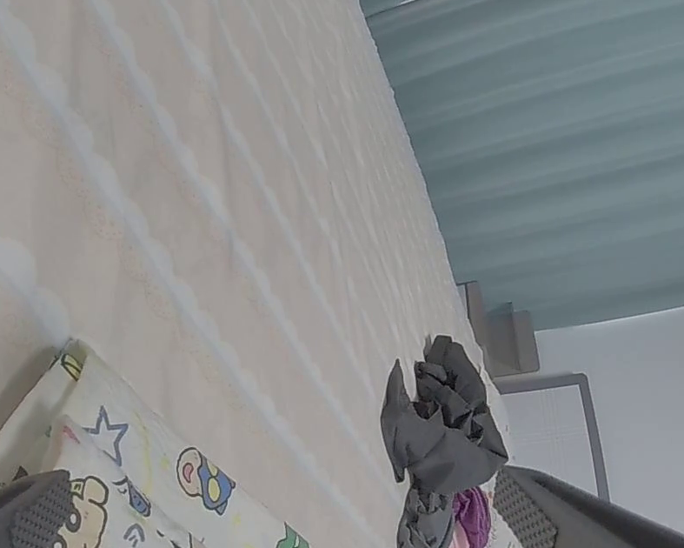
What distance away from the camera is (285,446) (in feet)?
1.128

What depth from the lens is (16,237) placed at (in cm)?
16.4

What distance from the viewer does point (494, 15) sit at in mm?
1233

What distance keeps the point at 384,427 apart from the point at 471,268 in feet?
5.004

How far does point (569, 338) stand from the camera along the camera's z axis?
2087 mm

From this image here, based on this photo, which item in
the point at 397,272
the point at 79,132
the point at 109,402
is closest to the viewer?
the point at 109,402

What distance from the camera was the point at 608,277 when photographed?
1896mm

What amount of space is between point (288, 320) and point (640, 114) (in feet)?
5.153

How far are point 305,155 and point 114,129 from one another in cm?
28.0

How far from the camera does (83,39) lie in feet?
0.694

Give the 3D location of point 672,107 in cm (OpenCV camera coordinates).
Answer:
(115.0, -55.0, 132.3)

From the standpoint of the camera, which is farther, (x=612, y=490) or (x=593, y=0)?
(x=612, y=490)

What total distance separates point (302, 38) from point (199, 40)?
0.909 feet

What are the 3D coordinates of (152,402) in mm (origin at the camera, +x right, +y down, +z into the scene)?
(-101, 70, 225)

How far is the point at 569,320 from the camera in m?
2.120

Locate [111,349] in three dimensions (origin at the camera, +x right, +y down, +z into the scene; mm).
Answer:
(-113, 38, 205)

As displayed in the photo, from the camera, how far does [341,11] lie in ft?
2.706

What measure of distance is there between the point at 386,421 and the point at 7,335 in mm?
496

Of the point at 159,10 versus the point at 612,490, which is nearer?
the point at 159,10

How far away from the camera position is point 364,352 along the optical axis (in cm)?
55.5

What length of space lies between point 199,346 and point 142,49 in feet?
0.659

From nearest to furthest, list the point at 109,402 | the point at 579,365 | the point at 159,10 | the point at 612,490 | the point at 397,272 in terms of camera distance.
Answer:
the point at 109,402 → the point at 159,10 → the point at 397,272 → the point at 612,490 → the point at 579,365
